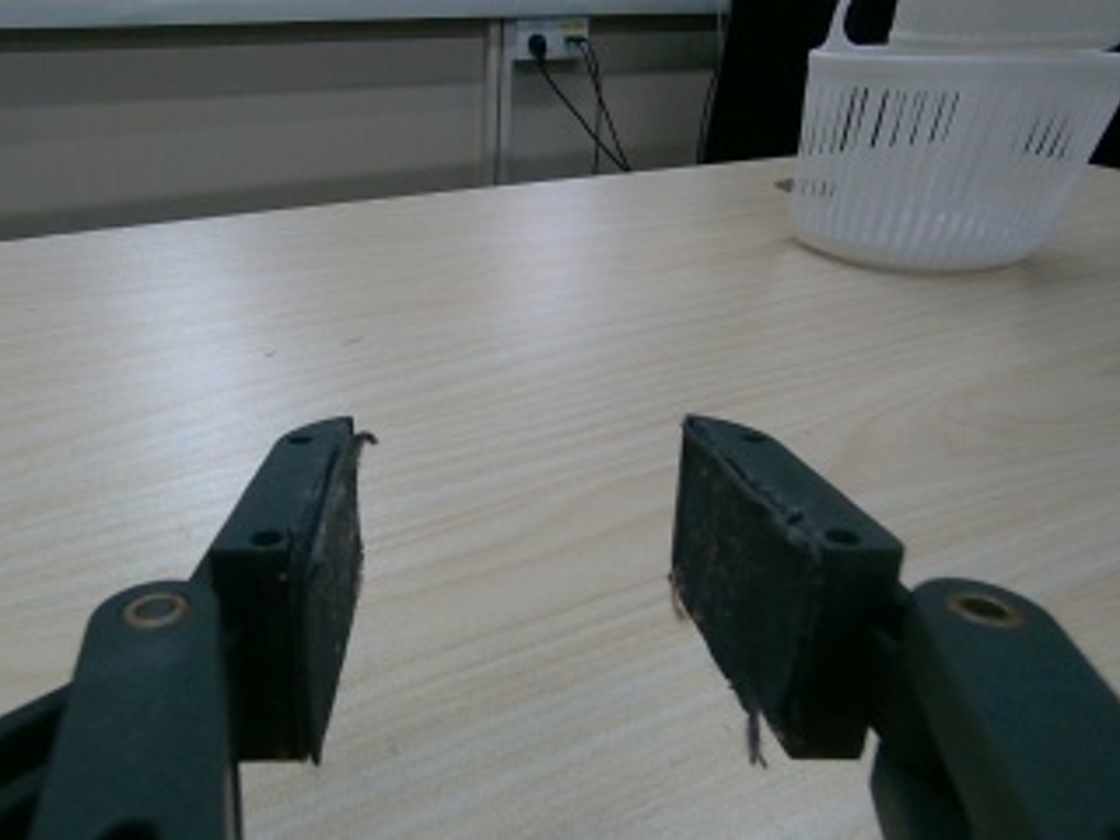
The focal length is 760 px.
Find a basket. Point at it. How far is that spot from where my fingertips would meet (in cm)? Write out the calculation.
Where the fingertips would meet: at (523, 470), depth ≈ 11.4 cm
Basket: at (950, 138), depth ≈ 36.3 cm
Ahead = object depth − fingertip depth = 36.3 − 11.4 = 24.9 cm
Right of the fingertips ≈ 22.7 cm
Down from the fingertips ≈ -14.4 cm
Distance = √(ahead² + right² + down²) = √(24.9² + 22.7² + (-14.4)²) = 36.6 cm
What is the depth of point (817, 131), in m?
0.406
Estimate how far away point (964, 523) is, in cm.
22.0
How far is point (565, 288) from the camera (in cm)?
38.4
